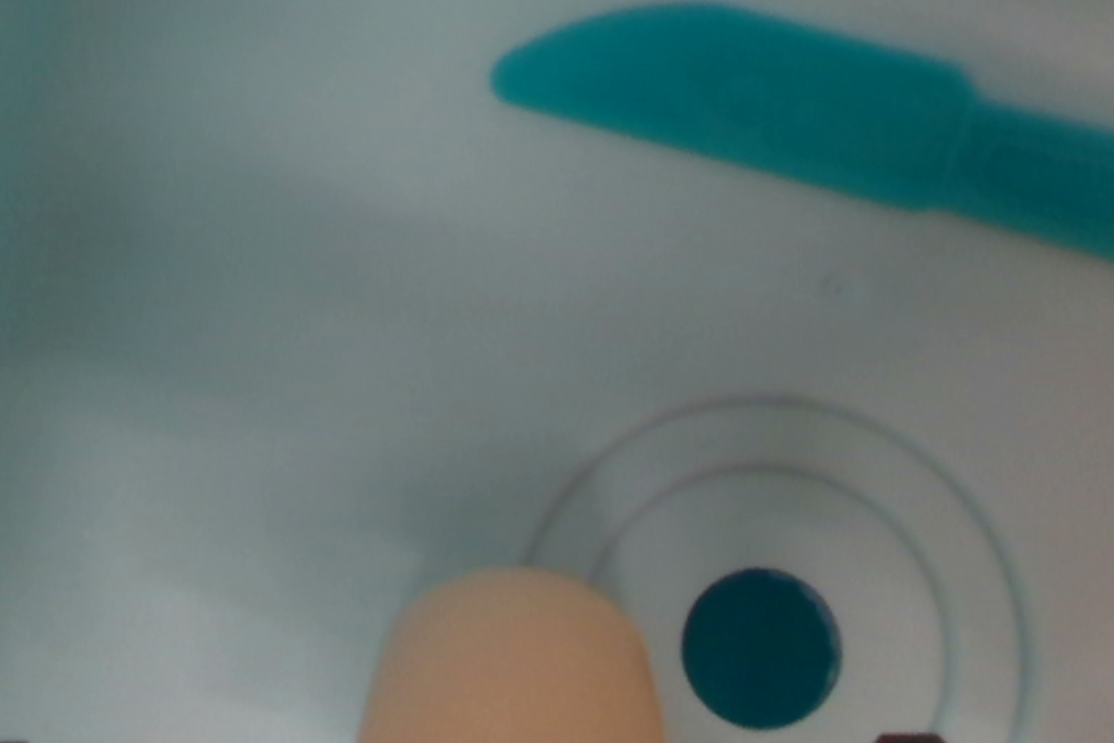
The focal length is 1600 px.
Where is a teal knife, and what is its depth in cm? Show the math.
Location: (720, 80)
Opposite edges: (887, 204), (926, 59)
Span in the image = sqrt((926 - 887)^2 + (204 - 59)^2) = 150 px
Real span ≈ 1.7 cm
Distance = focal length * real span / span in the image = 1600 * 1.7 / 150 = 18.1 cm
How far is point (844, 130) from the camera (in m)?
0.186
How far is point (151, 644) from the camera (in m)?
0.189
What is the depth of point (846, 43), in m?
0.185
